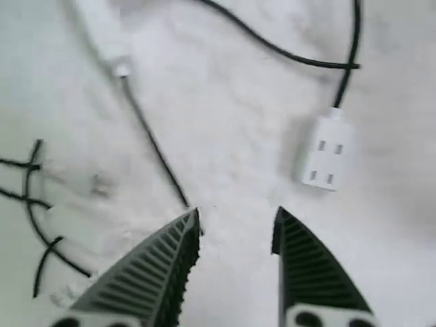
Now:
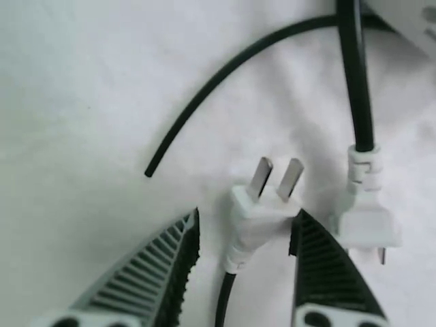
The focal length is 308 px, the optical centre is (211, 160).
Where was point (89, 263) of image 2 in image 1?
[30, 312]
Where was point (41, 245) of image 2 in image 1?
[9, 307]
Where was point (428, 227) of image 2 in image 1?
hidden
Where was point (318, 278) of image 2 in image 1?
on the gripper
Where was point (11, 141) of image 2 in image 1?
out of view
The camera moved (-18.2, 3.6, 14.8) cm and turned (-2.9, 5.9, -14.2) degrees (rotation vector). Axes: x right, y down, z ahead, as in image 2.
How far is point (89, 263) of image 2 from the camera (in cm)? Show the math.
In image 1: (30, 312)
Lens distortion: small
With the camera's turn undone = (30, 312) rotated by (2.9, -5.9, 14.2) degrees = (-44, 249)
Parallax in x = -44 - 89 = -133 px
Pixels from centre = -44 - 211 = -255 px
Depth = (focal length × move right - pixels from centre × move ahead) / parallax = (308 × (-18.2) - (-255) × 14.8) / (-133) = (-5605.6 - (-3774)) / (-133) = -1831.6 / (-133) = 13.8 cm
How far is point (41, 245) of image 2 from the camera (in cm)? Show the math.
In image 1: (9, 307)
Lens distortion: small
With the camera's turn undone = (9, 307) rotated by (2.9, -5.9, 14.2) degrees = (-66, 239)
Parallax in x = -66 - 41 = -107 px
Pixels from centre = -66 - 211 = -277 px
Depth = (focal length × move right - pixels from centre × move ahead) / parallax = (308 × (-18.2) - (-277) × 14.8) / (-107) = (-5605.6 - (-4099.6)) / (-107) = -1506 / (-107) = 14.1 cm
